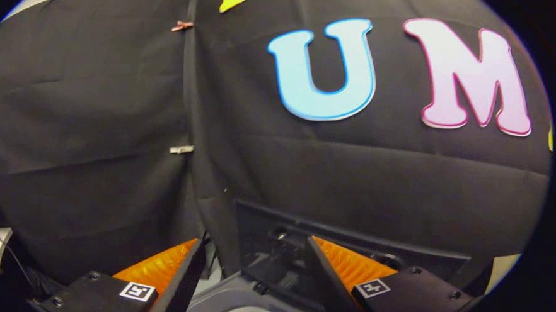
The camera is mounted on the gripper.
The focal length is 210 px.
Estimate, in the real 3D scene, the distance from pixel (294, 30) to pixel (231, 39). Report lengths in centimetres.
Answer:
29.0 cm
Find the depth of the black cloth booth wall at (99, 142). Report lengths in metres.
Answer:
0.589 m
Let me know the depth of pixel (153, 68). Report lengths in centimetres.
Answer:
73.1 cm
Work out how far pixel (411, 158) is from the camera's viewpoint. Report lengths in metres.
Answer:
0.424 m
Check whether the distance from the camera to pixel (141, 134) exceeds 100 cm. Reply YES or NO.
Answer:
NO
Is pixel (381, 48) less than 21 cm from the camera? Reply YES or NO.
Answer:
NO
